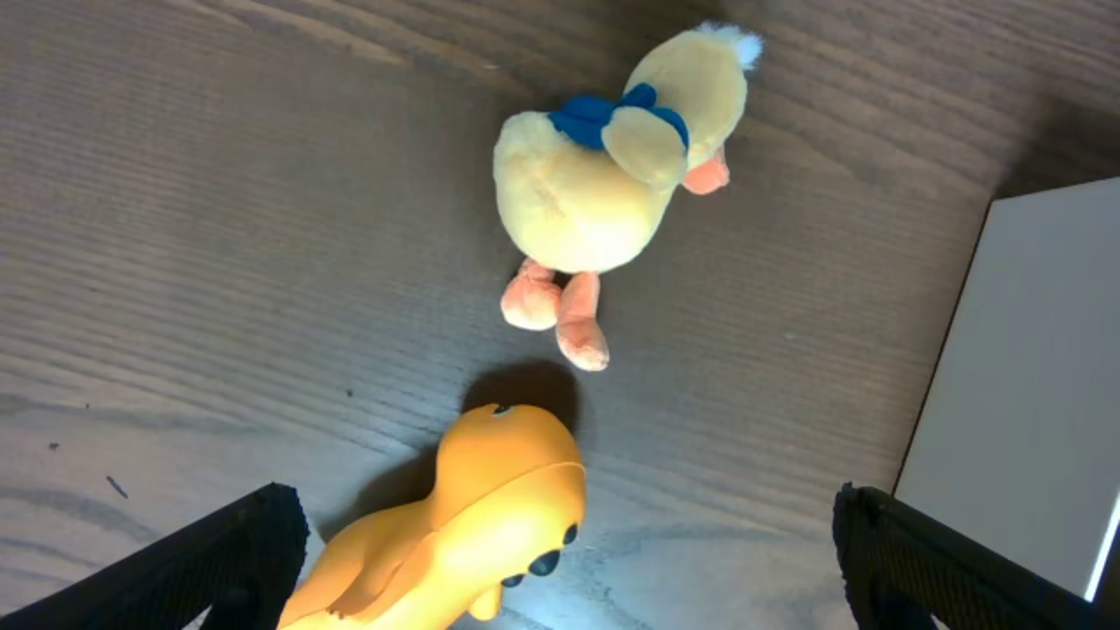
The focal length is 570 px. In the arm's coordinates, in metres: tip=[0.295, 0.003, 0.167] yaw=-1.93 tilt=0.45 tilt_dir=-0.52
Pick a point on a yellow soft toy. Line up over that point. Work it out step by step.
Yellow soft toy: pixel (597, 158)
Going straight down, the gripper lands at: (533, 379)
Offset right in the image ≈ 0.020 m
Offset up in the image ≈ 0.089 m
Image right, in the arm's axes = (cos(yaw), sin(yaw)) = (cos(-1.93), sin(-1.93)) = (-0.352, -0.936)
Image up, in the arm's axes = (-sin(yaw), cos(yaw)) = (0.936, -0.352)
Move = offset right × image right + offset up × image up = 0.020 × (-0.352, -0.936) + 0.089 × (0.936, -0.352) = (0.076, -0.050) m
Target = tip + move = (0.295, 0.003) + (0.076, -0.050) = (0.371, -0.047) m
Distance to move = √(0.076² + (-0.050)²) = 0.091 m
Lined up before the move (within 0.02 m)? 0.091 ≥ 0.02, so no
